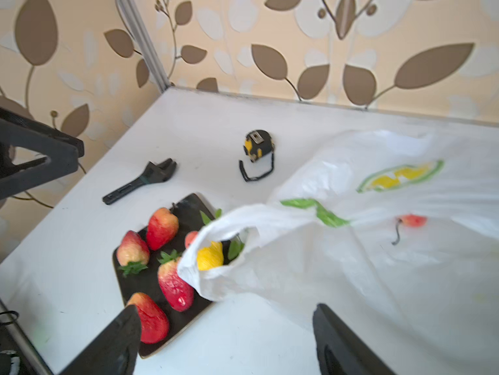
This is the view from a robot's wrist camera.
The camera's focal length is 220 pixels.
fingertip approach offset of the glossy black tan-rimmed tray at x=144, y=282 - 218 millimetres
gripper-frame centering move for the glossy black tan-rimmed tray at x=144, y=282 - 141 millimetres left / 223 millimetres down
